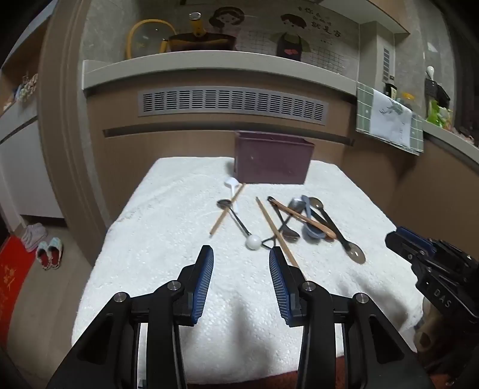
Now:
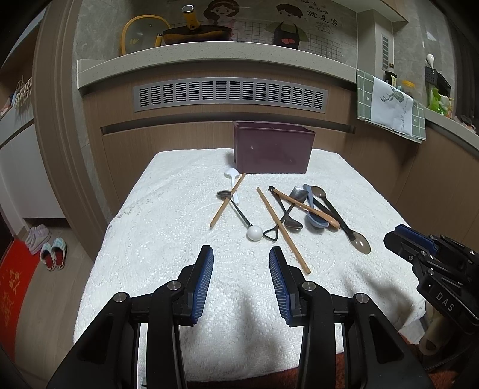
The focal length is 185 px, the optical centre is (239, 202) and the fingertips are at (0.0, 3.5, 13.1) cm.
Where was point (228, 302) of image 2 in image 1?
[227, 308]
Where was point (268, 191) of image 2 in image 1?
[266, 201]
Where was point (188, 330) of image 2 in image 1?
[187, 333]
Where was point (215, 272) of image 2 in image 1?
[214, 278]
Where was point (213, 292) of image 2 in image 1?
[213, 298]
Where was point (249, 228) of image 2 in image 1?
[247, 237]
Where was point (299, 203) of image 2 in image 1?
[296, 214]
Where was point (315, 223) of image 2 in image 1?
[312, 233]
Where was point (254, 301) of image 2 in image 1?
[252, 307]
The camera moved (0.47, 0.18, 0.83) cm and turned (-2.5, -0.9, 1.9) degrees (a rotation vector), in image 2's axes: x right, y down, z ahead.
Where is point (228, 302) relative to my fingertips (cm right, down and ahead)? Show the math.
In image 1: (227, 308)
Lens distortion: too large to triangulate
Estimated depth ≈ 18.0 cm
Right of the camera ≈ -1.2 cm
Down from the camera ≈ 10.9 cm
Offset = (right, down, depth) - fingertips = (-1.2, 10.9, 18.0) - (0.0, 3.5, 13.1) = (-1.2, 7.4, 4.9) cm
Would the fingertips close on that exact spot? no
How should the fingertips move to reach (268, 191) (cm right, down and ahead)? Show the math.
In image 1: (266, 201)
Lens distortion: small
Without the rotation = (266, 201) rotated by (2.5, 0.9, -1.9) degrees = (269, 192)
Shift in x = 269 - 268 = 1 px, too small to triangulate
Estimated depth ≈ 36.4 cm
Right of the camera ≈ 5.6 cm
Down from the camera ≈ -2.3 cm
Offset = (right, down, depth) - fingertips = (5.6, -2.3, 36.4) - (0.0, 3.5, 13.1) = (5.6, -5.8, 23.3) cm
Would the fingertips close on that exact spot? no
